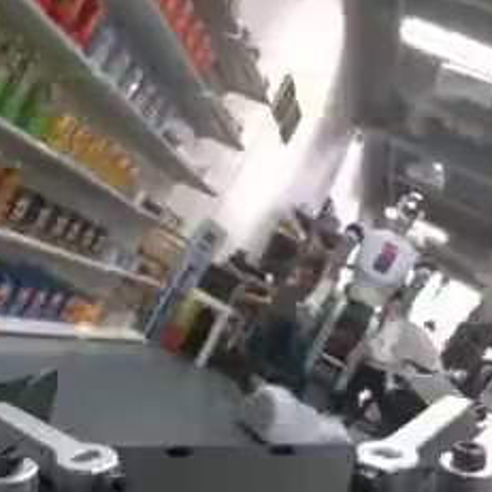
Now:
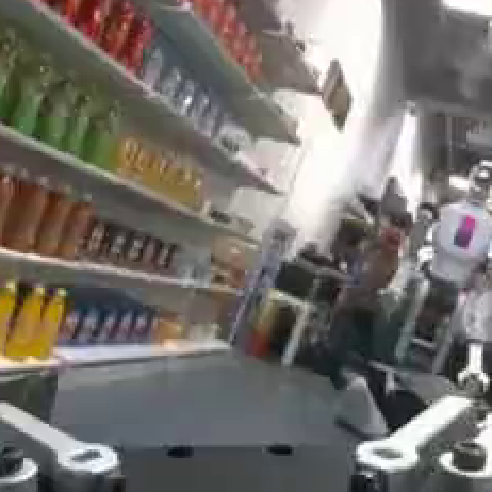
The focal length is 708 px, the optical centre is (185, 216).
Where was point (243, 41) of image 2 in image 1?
[198, 37]
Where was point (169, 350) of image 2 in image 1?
[81, 332]
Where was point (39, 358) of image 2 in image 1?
out of view
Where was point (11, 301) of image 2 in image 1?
out of view
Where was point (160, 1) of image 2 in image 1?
out of view
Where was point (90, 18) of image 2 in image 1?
out of view
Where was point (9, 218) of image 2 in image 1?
out of view
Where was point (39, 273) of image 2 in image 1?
out of view
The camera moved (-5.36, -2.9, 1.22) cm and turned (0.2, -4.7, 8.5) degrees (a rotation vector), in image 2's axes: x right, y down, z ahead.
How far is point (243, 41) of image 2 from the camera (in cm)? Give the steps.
Same point in image 1: (198, 37)
Lens distortion: small
With the camera's turn undone = (198, 37) rotated by (-0.2, 4.7, -8.5) degrees = (230, 35)
Disparity in x = 230 - 243 = -13 px
Pixels from centre = 230 - 185 = 45 px
Depth = (focal length · move right - pixels from centre · move ahead) / disparity = (708 · (-5.36) - 45 · 1.22) / (-13) = (-3794.88 - 54.9) / (-13) = -3849.78 / (-13) = 296.1 cm
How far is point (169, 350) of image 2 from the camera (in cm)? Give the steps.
Same point in image 1: (81, 332)
Lens distortion: small
With the camera's turn undone = (81, 332) rotated by (-0.2, 4.7, -8.5) degrees = (158, 343)
Disparity in x = 158 - 169 = -11 px
Pixels from centre = 158 - 185 = -27 px
Depth = (focal length · move right - pixels from centre · move ahead) / disparity = (708 · (-5.36) - (-27) · 1.22) / (-11) = (-3794.88 - (-32.94)) / (-11) = -3761.94 / (-11) = 342.0 cm
